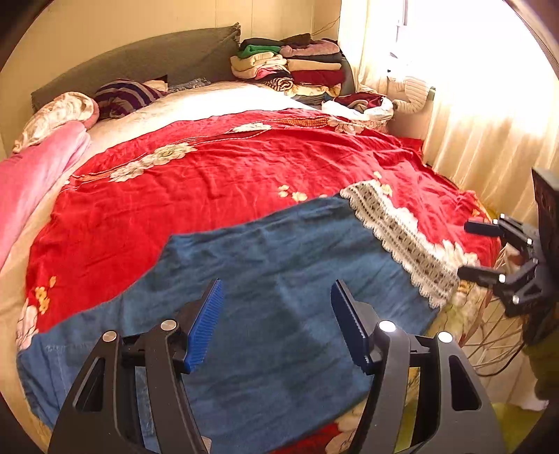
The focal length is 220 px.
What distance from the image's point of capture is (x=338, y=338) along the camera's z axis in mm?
170

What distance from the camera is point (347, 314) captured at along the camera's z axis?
87mm

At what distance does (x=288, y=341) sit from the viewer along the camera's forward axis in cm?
16.7

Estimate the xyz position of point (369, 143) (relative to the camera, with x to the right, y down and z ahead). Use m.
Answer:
(0.222, -0.210, 0.454)

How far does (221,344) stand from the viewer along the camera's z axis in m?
0.160

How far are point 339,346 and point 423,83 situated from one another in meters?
1.784

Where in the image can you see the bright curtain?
[489,140]

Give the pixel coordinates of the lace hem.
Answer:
(402, 237)

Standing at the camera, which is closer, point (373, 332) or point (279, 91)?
point (373, 332)

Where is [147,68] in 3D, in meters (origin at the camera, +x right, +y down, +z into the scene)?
(-1.117, -1.393, 1.197)

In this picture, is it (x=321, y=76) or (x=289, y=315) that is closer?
(x=289, y=315)

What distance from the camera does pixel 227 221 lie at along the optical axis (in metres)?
0.269

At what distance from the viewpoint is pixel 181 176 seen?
34.0cm

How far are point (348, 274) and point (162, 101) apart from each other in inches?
58.42

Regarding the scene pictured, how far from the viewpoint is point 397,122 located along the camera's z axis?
1317 millimetres

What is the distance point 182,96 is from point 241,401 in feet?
4.973

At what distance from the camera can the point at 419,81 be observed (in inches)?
40.92

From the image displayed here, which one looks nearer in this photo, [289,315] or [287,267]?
[289,315]

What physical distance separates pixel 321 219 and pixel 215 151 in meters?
0.273
